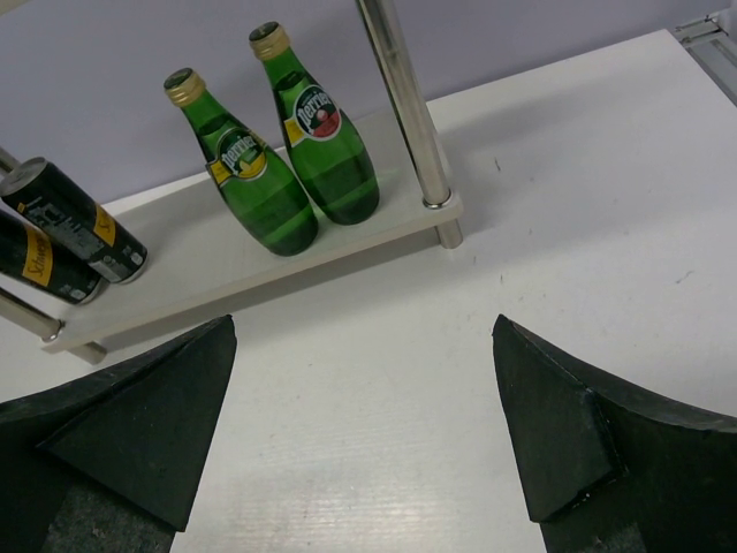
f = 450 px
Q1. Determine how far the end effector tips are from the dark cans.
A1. roughly 43.1 cm

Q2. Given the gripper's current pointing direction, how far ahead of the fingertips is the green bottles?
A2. roughly 22.2 cm

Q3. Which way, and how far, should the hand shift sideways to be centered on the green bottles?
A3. left 9.8 cm

